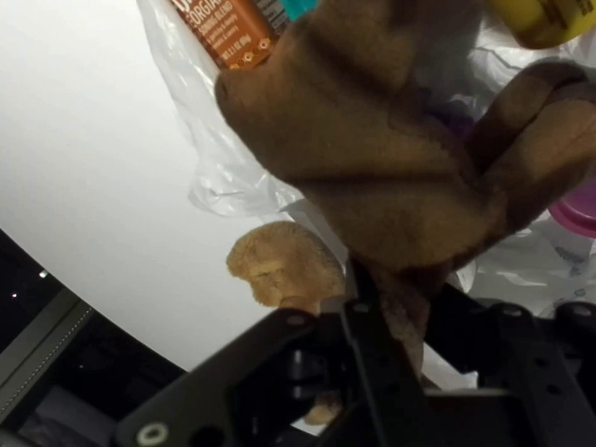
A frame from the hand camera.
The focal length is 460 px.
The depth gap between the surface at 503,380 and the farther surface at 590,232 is 108 mm.
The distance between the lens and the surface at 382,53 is 139 mm.
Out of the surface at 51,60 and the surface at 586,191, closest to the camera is the surface at 586,191.
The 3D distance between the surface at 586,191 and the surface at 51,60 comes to 359 mm.
